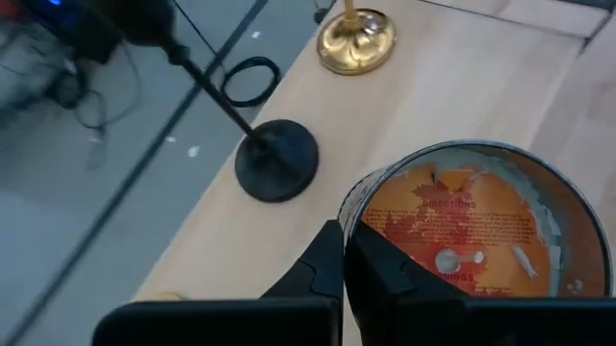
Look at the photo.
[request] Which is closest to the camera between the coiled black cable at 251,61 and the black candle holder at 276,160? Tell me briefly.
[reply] Going with the black candle holder.
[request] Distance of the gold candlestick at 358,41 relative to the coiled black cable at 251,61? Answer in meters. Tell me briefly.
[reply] Around 1.426 m.
